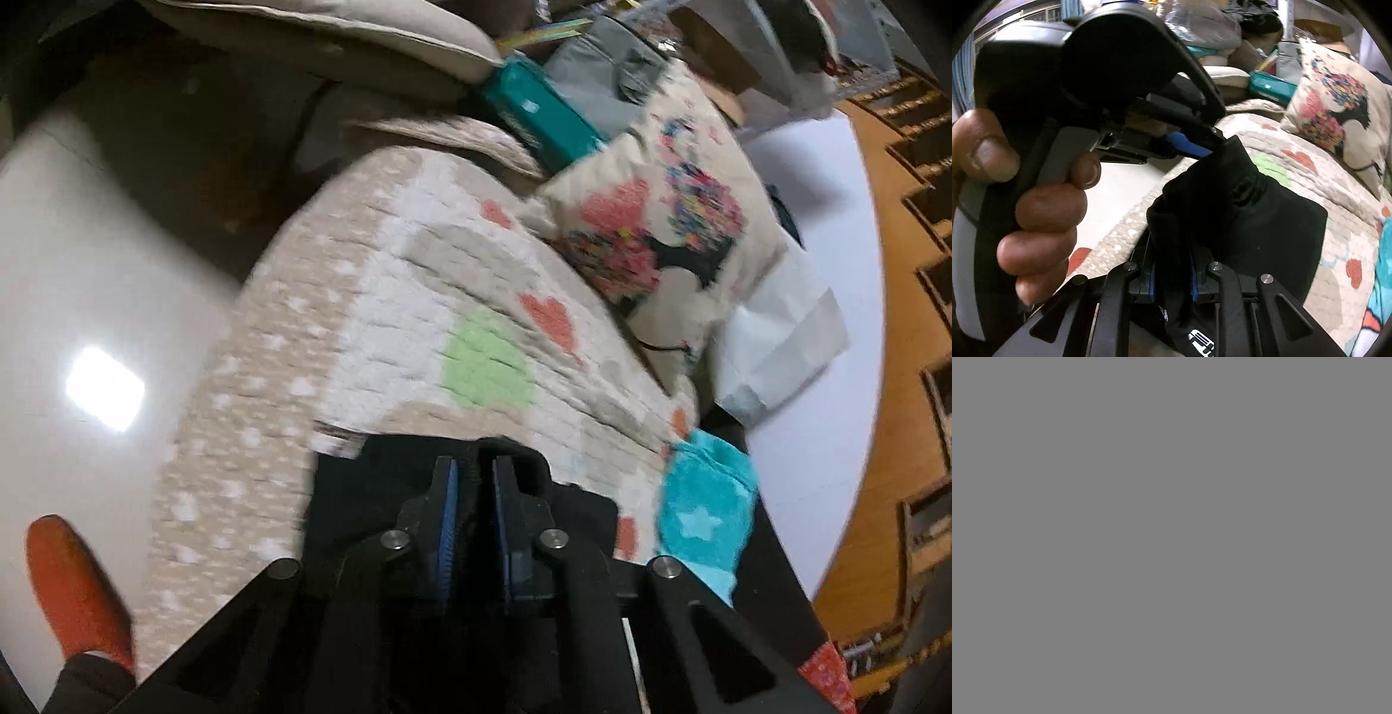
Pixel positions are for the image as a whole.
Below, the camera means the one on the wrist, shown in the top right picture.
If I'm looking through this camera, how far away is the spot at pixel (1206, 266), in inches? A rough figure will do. Estimated at 3 in.
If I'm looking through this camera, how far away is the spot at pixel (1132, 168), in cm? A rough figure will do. About 80 cm from the camera.
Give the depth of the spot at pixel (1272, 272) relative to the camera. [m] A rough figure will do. It's roughly 0.11 m from the lens.
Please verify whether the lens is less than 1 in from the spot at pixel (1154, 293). No
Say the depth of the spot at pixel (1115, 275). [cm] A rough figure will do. Its depth is about 7 cm.
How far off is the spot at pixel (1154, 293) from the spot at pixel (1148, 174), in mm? Close to 717 mm.
